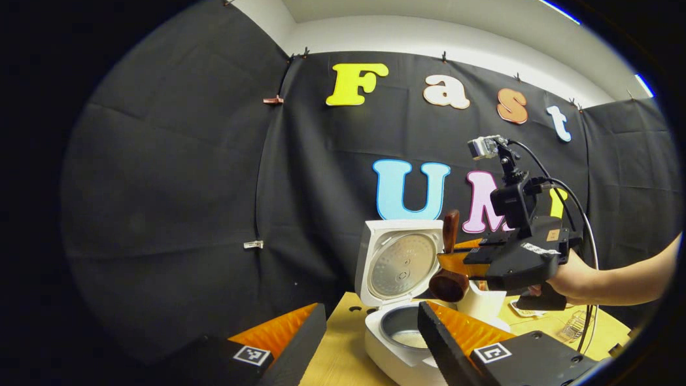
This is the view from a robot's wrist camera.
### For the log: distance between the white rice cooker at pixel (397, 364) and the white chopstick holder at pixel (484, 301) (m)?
0.385

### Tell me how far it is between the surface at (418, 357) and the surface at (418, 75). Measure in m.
1.191

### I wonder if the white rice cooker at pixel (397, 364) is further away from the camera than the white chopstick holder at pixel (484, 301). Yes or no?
no

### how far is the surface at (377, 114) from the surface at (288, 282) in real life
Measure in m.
0.950

